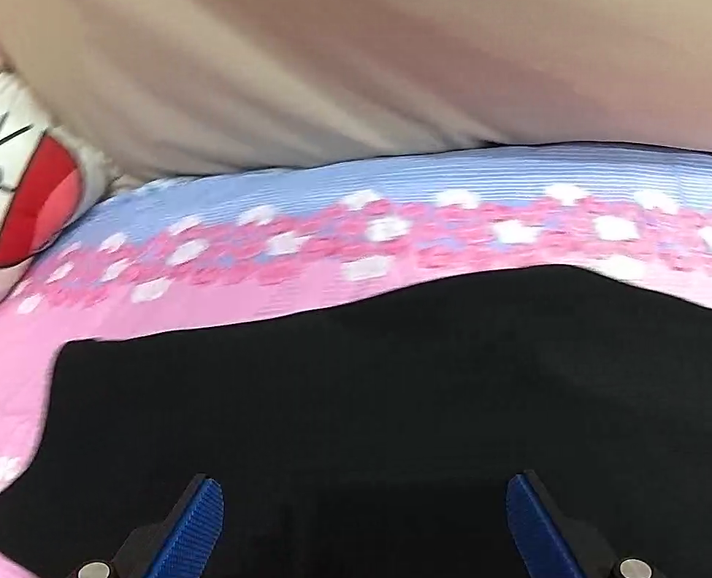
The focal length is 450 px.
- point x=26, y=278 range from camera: 50.6 cm
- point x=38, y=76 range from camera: 44.9 cm
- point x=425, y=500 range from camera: 18.5 cm
